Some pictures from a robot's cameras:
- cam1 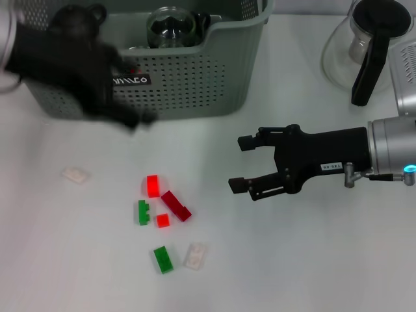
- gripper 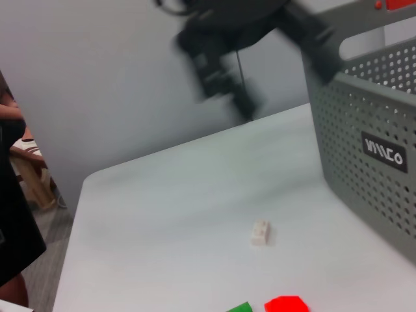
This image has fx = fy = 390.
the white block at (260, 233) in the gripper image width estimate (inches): 0.7
